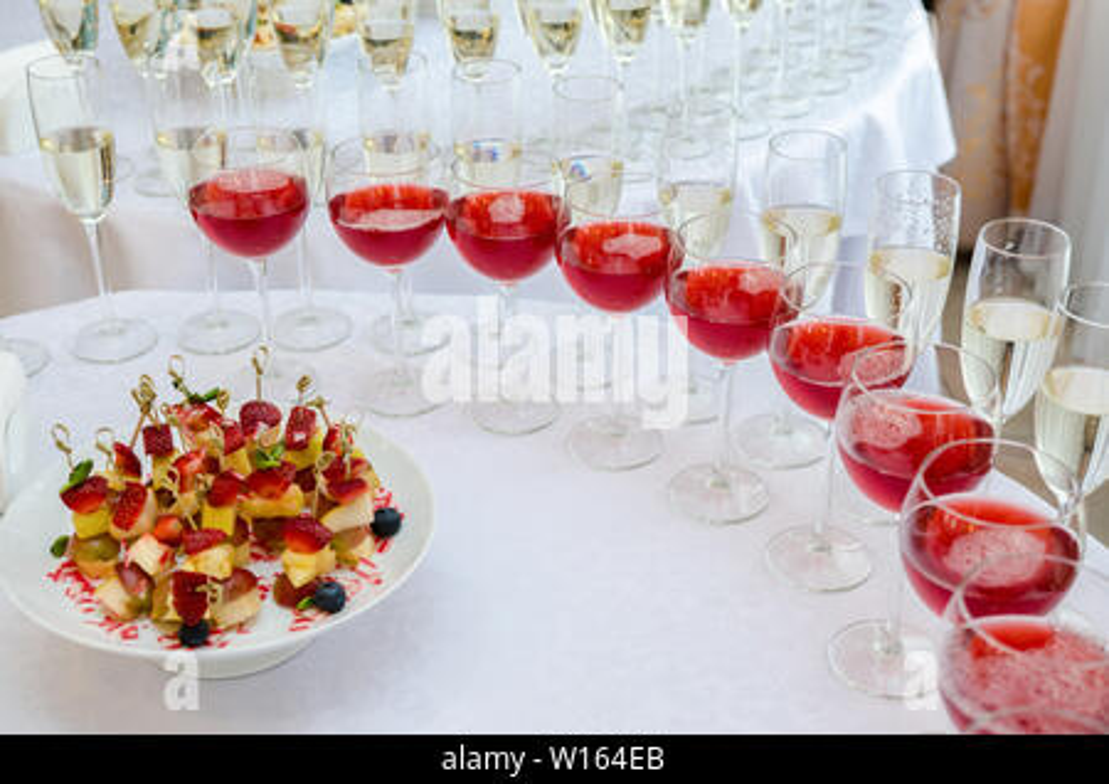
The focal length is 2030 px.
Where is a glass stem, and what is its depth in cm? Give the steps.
Pixel: (99, 267)
Endpoints: (87, 220), (109, 319)
Size in the image = sqrt((109 - 87)^2 + (319 - 220)^2) = 101 px
Actual size ≈ 6.7 cm
Distance = focal length * actual size / size in the image = 2030 * 6.7 / 101 = 134.7 cm
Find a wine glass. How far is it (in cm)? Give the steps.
Pixel: (890, 467)
Endpoints: (871, 694), (925, 346)
Size in the image = sqrt((925 - 871)^2 + (694 - 346)^2) = 352 px
Actual size ≈ 17.5 cm
Distance = focal length * actual size / size in the image = 2030 * 17.5 / 352 = 100.9 cm
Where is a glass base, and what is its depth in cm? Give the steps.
Pixel: (819, 560)
Endpoints: (767, 551), (868, 568)
Size in the image = sqrt((868 - 767)^2 + (568 - 551)^2) = 102 px
Actual size ≈ 5.5 cm
Distance = focal length * actual size / size in the image = 2030 * 5.5 / 102 = 109.5 cm
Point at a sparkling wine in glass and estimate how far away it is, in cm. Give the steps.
Pixel: (85, 183)
Endpoints: (60, 57), (117, 361)
Size in the image = sqrt((117 - 60)^2 + (361 - 57)^2) = 309 px
Actual size ≈ 19.8 cm
Distance = focal length * actual size / size in the image = 2030 * 19.8 / 309 = 130.1 cm
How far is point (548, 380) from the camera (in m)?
1.28
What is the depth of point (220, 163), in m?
1.20
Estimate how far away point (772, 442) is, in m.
1.22
